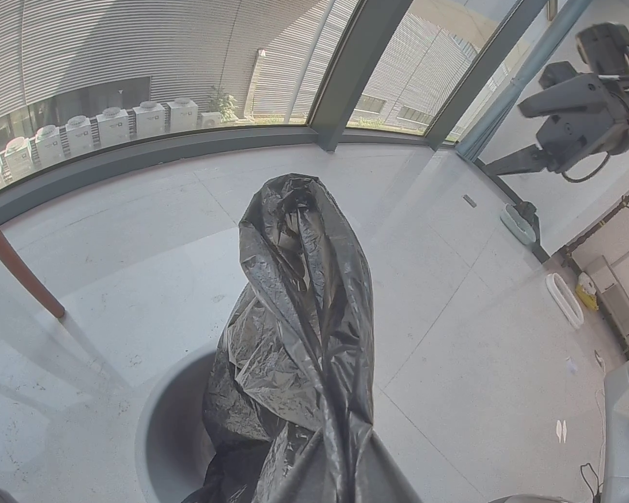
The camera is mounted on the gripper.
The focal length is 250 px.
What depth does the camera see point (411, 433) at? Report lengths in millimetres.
Approximately 446 mm.
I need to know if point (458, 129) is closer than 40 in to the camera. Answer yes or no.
no
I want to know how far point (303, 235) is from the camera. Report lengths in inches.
About 4.5 in from the camera.
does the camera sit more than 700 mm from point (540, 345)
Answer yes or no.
yes
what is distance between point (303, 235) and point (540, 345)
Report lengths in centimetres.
It's about 136.6 cm.
